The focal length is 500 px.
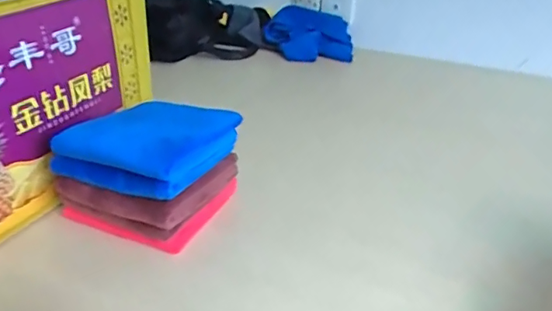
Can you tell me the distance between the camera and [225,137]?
648 mm

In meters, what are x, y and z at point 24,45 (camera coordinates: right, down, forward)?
(-0.310, -0.135, 0.616)

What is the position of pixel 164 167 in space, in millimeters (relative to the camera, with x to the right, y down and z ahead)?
(-119, 13, 533)

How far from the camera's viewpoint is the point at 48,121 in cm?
68.5

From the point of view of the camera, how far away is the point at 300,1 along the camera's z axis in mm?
1546

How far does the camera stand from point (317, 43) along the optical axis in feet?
4.651

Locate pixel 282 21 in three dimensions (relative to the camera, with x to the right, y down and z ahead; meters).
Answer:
(0.021, -0.407, 1.524)

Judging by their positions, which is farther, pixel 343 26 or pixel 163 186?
pixel 343 26

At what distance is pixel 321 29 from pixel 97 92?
0.838 meters

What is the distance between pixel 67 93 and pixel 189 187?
0.244 m

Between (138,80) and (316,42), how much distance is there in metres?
0.684

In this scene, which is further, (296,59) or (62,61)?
(296,59)

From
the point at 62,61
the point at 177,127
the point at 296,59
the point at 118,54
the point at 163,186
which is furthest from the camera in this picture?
the point at 296,59

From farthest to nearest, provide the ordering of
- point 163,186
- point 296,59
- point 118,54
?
point 296,59
point 118,54
point 163,186

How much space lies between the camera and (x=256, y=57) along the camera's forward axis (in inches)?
55.97

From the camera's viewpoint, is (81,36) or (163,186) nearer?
(163,186)

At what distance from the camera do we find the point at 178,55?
142.3 centimetres

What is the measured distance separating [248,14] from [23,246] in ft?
3.656

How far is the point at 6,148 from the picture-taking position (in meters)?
0.633

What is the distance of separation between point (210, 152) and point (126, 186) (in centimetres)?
11.0

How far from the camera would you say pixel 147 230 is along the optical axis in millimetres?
609

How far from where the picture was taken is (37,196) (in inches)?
27.44

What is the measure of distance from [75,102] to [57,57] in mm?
73
